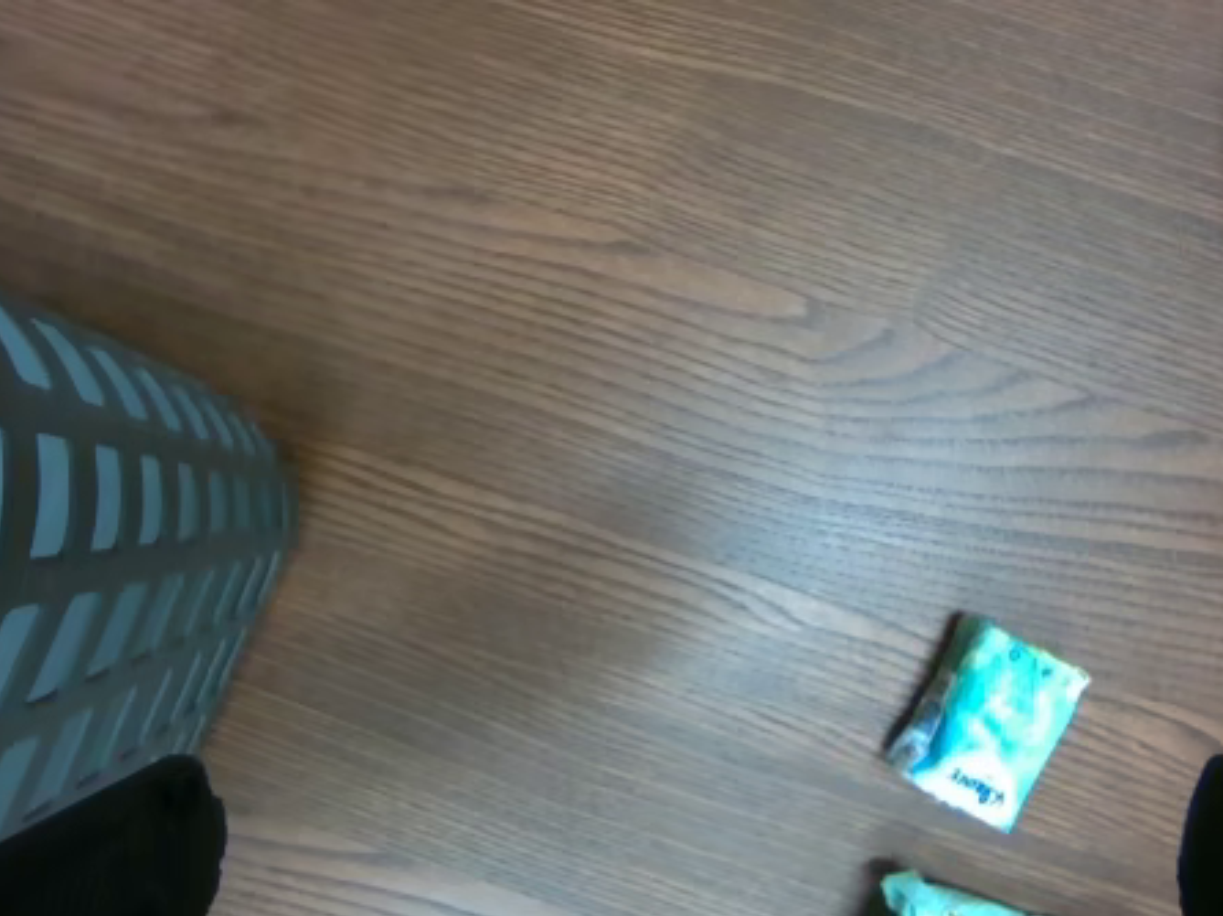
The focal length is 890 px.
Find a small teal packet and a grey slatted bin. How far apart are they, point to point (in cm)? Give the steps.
Small teal packet: at (974, 741), depth: about 35.5 cm
Grey slatted bin: at (37, 497), depth: about 17.4 cm
Offset across the image: about 26.8 cm
Depth offset = 35.5 - 17.4 = 18.1 cm
Total distance = sqrt(offset across the image^2 + depth offset^2) = sqrt(26.8^2 + 18.1^2) = 32.3 cm
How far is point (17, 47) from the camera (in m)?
0.384
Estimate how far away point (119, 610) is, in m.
0.226
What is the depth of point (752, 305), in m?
0.387
